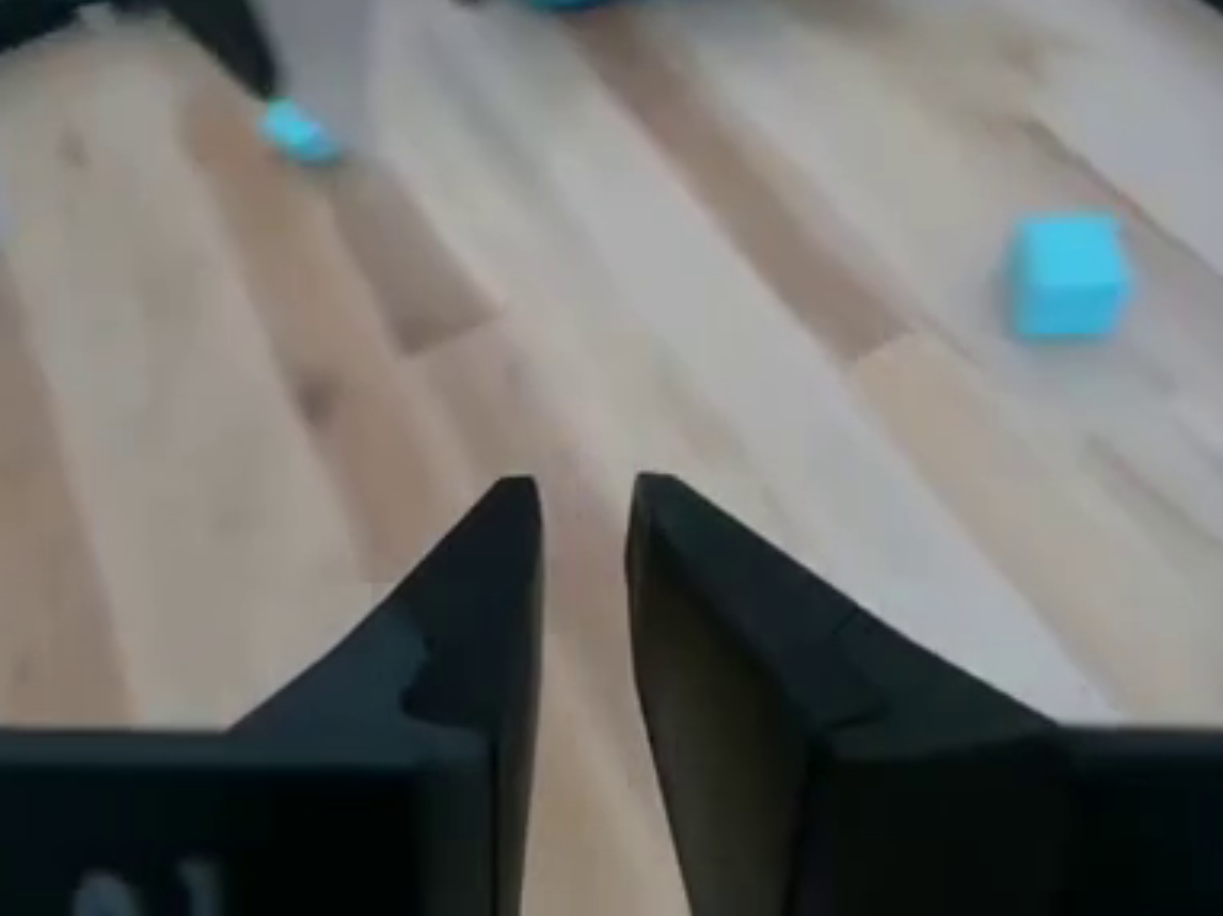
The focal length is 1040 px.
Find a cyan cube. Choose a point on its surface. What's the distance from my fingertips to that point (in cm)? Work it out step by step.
Where the fingertips would meet: at (588, 529), depth: about 10.9 cm
Cyan cube: at (1067, 273), depth: about 33.4 cm
Ahead = object depth - fingertip depth = 33.4 - 10.9 = 22.5 cm
Right of the fingertips: about 17.7 cm
Down from the fingertips: about -4.4 cm
Distance = sqrt(ahead^2 + right^2 + down^2) = sqrt(22.5^2 + 17.7^2 + (-4.4)^2) = 29.0 cm
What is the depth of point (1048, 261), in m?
0.34
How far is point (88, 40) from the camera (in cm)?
52.9
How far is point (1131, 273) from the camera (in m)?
0.36
